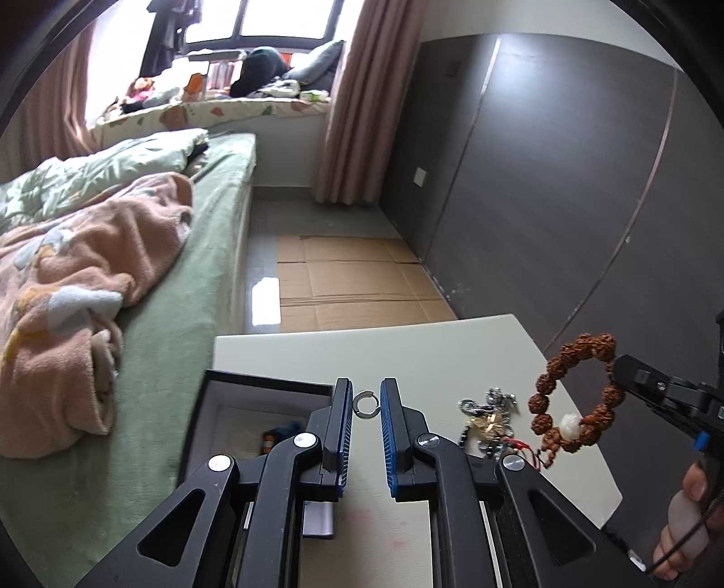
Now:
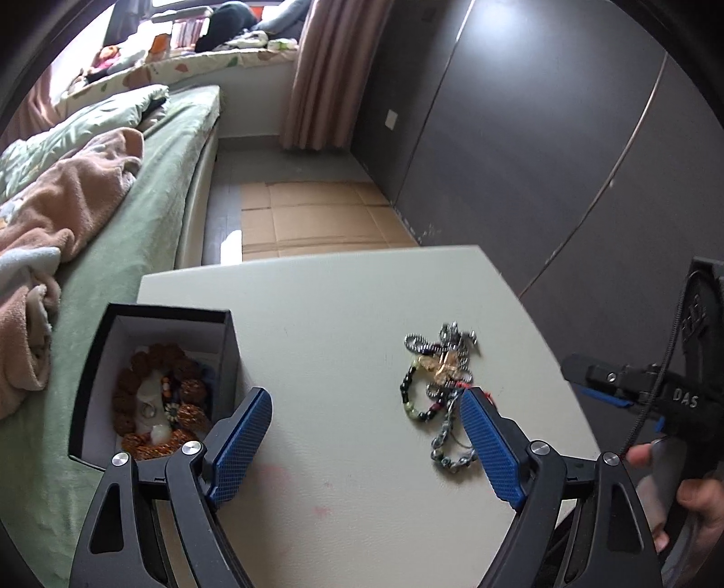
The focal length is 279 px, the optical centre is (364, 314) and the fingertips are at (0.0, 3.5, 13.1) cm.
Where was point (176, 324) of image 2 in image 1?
[274, 394]
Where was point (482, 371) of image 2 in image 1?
[520, 426]
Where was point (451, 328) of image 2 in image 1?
[496, 391]
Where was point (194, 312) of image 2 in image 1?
[294, 385]
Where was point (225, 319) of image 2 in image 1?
[330, 392]
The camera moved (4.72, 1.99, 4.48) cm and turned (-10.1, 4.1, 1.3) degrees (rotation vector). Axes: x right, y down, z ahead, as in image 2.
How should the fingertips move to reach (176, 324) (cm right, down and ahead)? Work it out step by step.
Match in image 1: (274, 394)
Lens distortion: too large to triangulate
Depth ~ 16.2 cm
Right of the camera ~ -13.1 cm
Down from the camera ~ 0.7 cm
Offset = (right, down, depth) - fingertips = (-13.1, 0.7, 16.2) - (0.0, 3.5, 13.1) = (-13.1, -2.8, 3.1) cm
If I closed now, would that point be between the fingertips? no
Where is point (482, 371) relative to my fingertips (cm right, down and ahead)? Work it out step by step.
Match in image 1: (520, 426)
Lens distortion: too large to triangulate
Depth ~ 25.6 cm
Right of the camera ~ 11.7 cm
Down from the camera ~ 5.6 cm
Offset = (right, down, depth) - fingertips = (11.7, 5.6, 25.6) - (0.0, 3.5, 13.1) = (11.7, 2.1, 12.5) cm
If I closed now, would that point be between the fingertips? no
